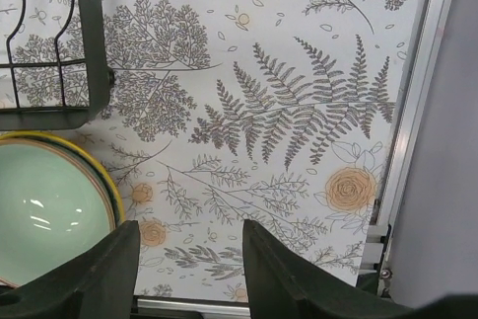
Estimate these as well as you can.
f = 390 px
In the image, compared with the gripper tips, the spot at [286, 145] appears higher.
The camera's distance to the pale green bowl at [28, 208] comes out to 300 millimeters.
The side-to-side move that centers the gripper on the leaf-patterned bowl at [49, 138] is 96 millimeters left.
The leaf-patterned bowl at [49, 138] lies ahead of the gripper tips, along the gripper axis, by 105 millimeters.
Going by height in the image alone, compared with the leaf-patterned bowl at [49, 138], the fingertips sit lower.
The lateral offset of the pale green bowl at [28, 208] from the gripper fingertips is 128 millimeters left.
